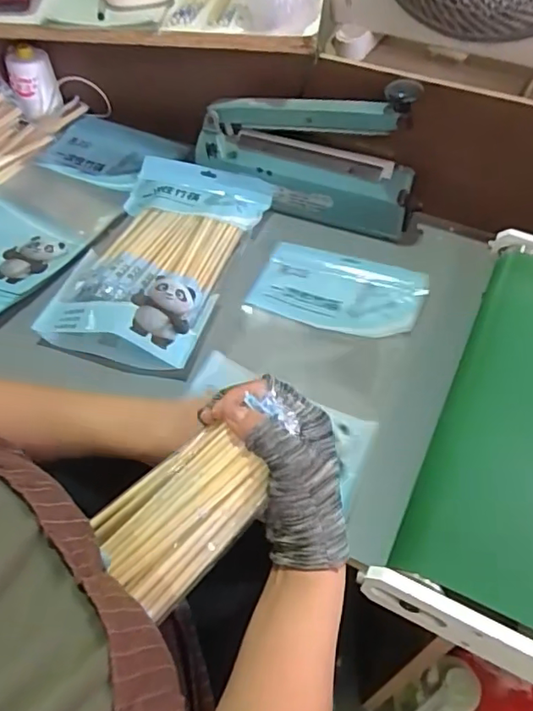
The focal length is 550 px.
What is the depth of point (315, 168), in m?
0.692
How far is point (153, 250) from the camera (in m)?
0.679
